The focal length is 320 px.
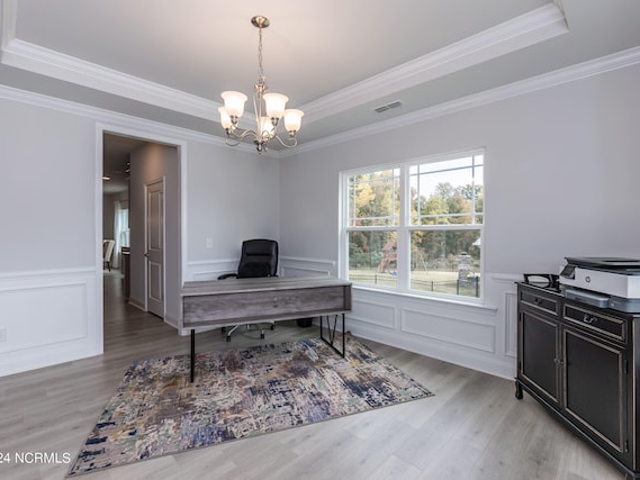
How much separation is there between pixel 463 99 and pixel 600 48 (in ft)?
3.27

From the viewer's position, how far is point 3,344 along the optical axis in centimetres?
294

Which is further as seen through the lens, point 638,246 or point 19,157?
point 19,157

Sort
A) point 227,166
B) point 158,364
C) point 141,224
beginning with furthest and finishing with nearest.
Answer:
point 141,224 → point 227,166 → point 158,364

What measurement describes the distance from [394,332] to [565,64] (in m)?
2.84

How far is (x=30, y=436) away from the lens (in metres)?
2.05

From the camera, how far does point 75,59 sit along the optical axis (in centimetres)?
273

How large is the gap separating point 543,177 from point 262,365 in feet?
9.76

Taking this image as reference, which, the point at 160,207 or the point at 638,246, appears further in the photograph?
the point at 160,207

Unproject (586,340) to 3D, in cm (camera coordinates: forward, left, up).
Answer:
(181, -153, -57)

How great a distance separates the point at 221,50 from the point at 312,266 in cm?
280

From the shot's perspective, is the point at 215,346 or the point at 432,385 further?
the point at 215,346

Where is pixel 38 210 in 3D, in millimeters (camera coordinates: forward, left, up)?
(3084, 2602, 271)

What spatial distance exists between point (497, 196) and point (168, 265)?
406cm

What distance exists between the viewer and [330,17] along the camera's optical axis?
2.15 meters

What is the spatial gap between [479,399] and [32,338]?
3.94 meters

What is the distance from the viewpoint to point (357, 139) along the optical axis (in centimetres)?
395

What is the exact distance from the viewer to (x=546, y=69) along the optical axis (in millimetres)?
2437

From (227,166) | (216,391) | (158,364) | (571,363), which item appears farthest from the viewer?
(227,166)

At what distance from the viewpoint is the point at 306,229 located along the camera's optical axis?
461 cm

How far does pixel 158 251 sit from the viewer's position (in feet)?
15.7

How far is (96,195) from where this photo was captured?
11.1 ft

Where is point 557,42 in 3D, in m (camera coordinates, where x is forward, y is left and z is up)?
(2.09, -1.57, 1.31)
